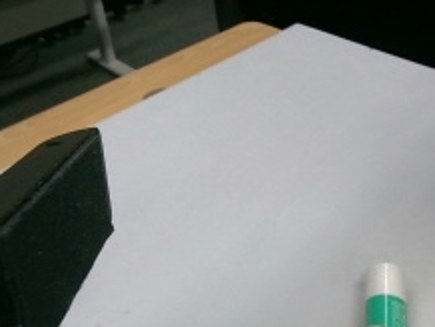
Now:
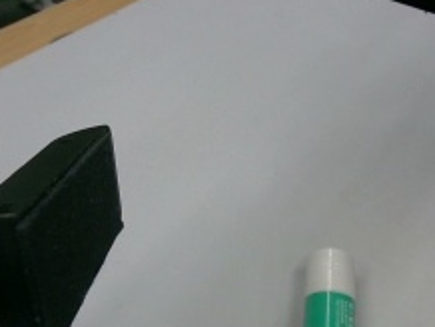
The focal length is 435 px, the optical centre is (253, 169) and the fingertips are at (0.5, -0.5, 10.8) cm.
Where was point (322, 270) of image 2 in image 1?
[379, 279]
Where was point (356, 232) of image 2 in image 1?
[406, 255]
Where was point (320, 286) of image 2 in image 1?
[378, 290]
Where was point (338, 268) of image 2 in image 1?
[393, 278]
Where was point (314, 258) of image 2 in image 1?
[372, 270]
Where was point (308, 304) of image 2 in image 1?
[368, 305]
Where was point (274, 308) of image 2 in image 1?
[339, 309]
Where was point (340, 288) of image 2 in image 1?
[395, 293]
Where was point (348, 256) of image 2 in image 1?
[401, 271]
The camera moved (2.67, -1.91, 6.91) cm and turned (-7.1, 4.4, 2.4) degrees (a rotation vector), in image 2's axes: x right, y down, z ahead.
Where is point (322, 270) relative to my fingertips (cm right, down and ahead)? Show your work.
Same point in image 1: (379, 279)
Lens distortion: small
With the camera's turn undone = (379, 279) rotated by (7.1, -4.4, -2.4) degrees = (344, 217)
Disparity in y = 217 - 270 = -53 px
Pixels from centre = 217 - 169 = 48 px
Depth = (focal length * move down - pixels from centre * move ahead) / disparity = (435 * (-1.91) - 48 * 6.91) / (-53) = (-830.85 - 331.68) / (-53) = -1162.53 / (-53) = 21.9 cm
Right of the camera = (x - centre x) * depth / focal length = (322 - 253) * 21.9 / 435 = 3.5 cm
Down from the camera = (y - centre y) * depth / focal length = (270 - 169) * 21.9 / 435 = 5.1 cm
Offset = (right, down, depth) - fingertips = (3.5, 5.1, 21.9) - (0.5, -0.5, 10.8) = (3.0, 5.6, 11.1) cm
Between the fingers? no
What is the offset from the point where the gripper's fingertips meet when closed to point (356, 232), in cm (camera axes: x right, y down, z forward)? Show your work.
Same point in image 1: (406, 255)
Lens distortion: small
With the camera's turn undone = (406, 255) rotated by (7.1, -4.4, -2.4) degrees = (370, 193)
Disparity in y = 193 - 232 = -39 px
Pixels from centre = 193 - 169 = 24 px
Depth = (focal length * move down - pixels from centre * move ahead) / disparity = (435 * (-1.91) - 24 * 6.91) / (-39) = (-830.85 - 165.84) / (-39) = -996.69 / (-39) = 25.6 cm
Right of the camera = (x - centre x) * depth / focal length = (356 - 253) * 25.6 / 435 = 6.1 cm
Down from the camera = (y - centre y) * depth / focal length = (232 - 169) * 25.6 / 435 = 3.7 cm
Offset = (right, down, depth) - fingertips = (6.1, 3.7, 25.6) - (0.5, -0.5, 10.8) = (5.6, 4.2, 14.8) cm
Between the fingers? no
